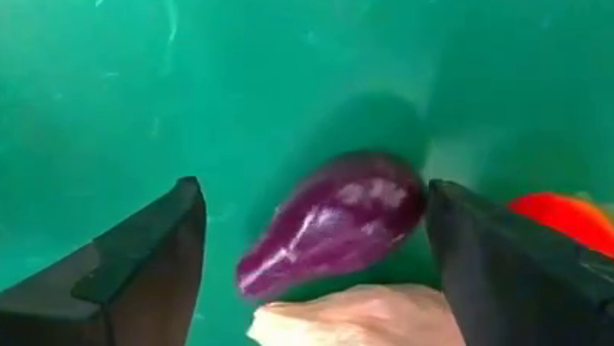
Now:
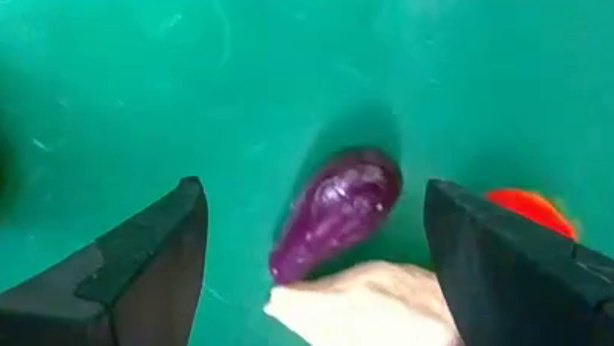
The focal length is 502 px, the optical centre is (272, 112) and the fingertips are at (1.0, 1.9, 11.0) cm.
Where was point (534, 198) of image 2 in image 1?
[578, 204]
